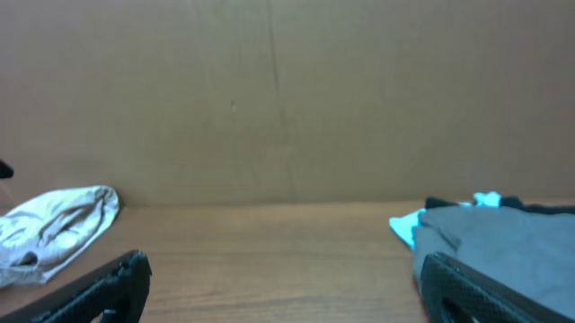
Which is farther away in this picture, the grey shorts at column 503, row 242 or the beige shorts at column 53, row 229?
The beige shorts.
From the camera, how far is the spot at column 415, row 281?
461 mm.
Give me the range from the camera to the spot at column 22, row 76.
636 mm.
Looking at this photo, what's the depth of the spot at column 142, row 266?
91 mm.
depth from camera for the spot at column 27, row 132
706 mm.
Tell me: the spot at column 126, row 213 or the spot at column 210, row 65, which is nearer the camera?
The spot at column 210, row 65.
Range to the spot at column 490, row 293?
65 mm.
I need the actual distance from the beige shorts at column 53, row 229 to the grey shorts at column 503, row 242, not the on-screen one.
846 mm.
